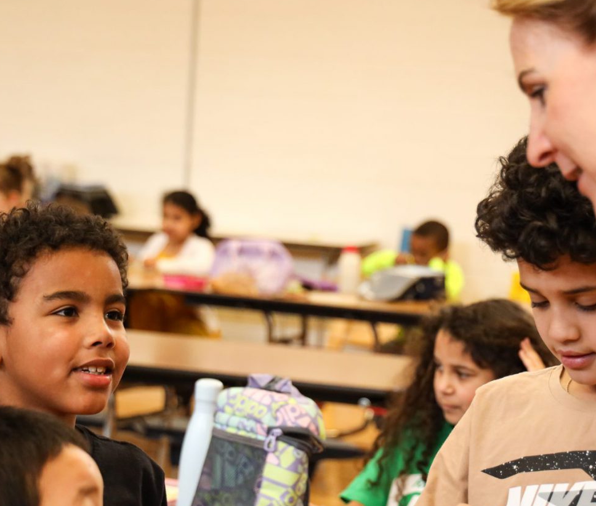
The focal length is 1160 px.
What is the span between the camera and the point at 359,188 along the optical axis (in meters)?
9.97

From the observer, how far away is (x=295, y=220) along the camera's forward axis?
33.3 ft

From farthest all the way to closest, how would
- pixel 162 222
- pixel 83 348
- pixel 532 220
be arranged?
pixel 162 222 > pixel 83 348 > pixel 532 220

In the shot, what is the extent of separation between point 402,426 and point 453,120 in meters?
7.25

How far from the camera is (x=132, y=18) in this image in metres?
10.4

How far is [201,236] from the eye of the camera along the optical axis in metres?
8.05

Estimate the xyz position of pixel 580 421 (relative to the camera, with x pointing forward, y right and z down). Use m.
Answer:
(1.59, 0.40, 0.24)

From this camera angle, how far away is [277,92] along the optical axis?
33.3 feet

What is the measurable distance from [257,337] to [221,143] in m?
1.74

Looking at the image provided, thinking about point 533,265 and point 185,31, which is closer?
point 533,265

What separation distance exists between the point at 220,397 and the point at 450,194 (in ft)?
24.9

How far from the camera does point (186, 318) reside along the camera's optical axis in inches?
255

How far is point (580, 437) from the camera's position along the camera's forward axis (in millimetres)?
1577

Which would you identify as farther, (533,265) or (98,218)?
(98,218)

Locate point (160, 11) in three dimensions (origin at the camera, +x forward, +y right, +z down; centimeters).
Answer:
(1035, -119, -211)

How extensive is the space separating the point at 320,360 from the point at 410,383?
190 cm

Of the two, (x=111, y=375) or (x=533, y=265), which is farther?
(x=111, y=375)

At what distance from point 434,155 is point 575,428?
27.1 feet

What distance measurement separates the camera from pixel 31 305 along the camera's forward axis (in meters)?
1.86

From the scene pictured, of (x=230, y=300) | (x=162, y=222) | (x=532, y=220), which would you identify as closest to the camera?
(x=532, y=220)

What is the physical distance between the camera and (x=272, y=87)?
10.2 metres

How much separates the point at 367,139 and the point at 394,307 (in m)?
3.57

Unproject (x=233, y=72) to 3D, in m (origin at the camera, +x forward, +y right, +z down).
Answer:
(10.23, -0.55, -1.57)
